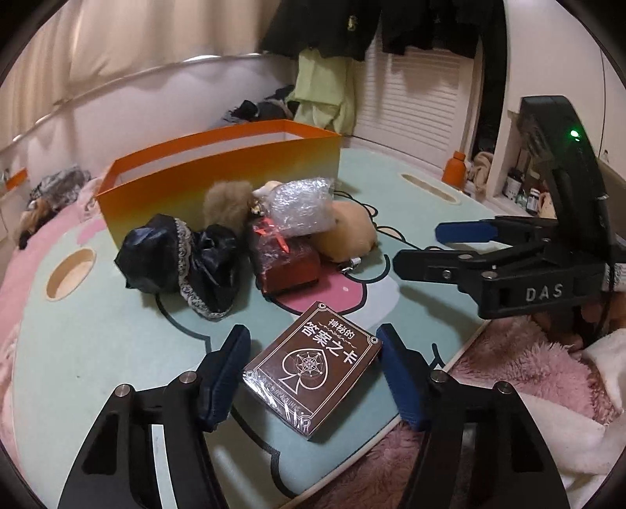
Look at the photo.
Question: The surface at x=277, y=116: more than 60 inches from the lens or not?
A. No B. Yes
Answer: A. No

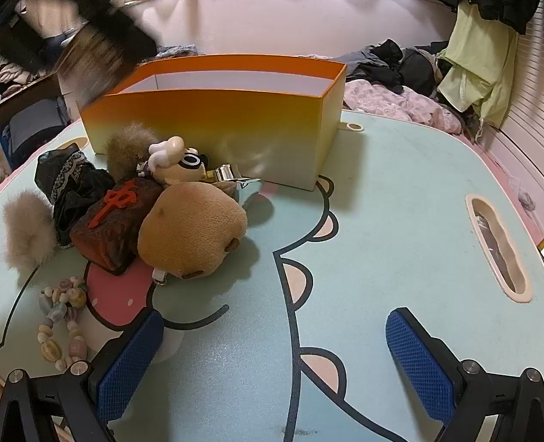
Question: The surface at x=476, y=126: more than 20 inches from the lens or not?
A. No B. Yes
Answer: B. Yes

